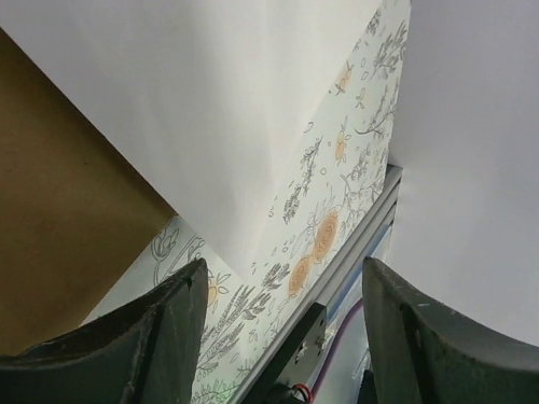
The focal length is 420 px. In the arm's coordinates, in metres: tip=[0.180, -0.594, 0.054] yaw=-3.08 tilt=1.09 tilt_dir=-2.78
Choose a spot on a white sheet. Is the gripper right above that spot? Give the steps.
White sheet: pixel (202, 61)
Where the gripper would land: (193, 240)
Offset right in the picture ≈ 0.012 m
Offset up in the picture ≈ 0.065 m
Picture right, in the arm's axes = (cos(yaw), sin(yaw)) = (cos(-3.08), sin(-3.08)) = (-0.998, -0.062)
Picture up, in the arm's axes = (-sin(yaw), cos(yaw)) = (0.062, -0.998)
Move = offset right × picture right + offset up × picture up = 0.012 × (-0.998, -0.062) + 0.065 × (0.062, -0.998) = (-0.008, -0.066) m
New position = tip + move = (0.180, -0.594) + (-0.008, -0.066) = (0.172, -0.660) m
Distance to move = √((-0.008)² + (-0.066)²) = 0.066 m
Lined up (within 0.02 m)? 0.066 ≥ 0.02, so no
